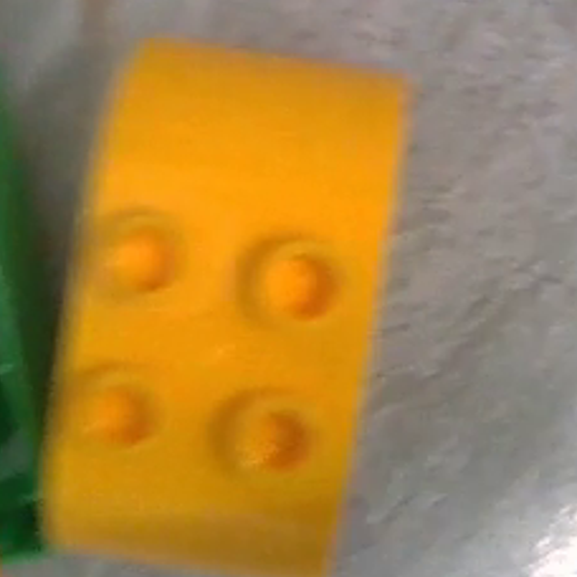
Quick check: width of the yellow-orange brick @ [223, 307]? 3.2 cm.
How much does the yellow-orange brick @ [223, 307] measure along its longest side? 5.8 cm.
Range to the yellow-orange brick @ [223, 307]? 10.3 cm.
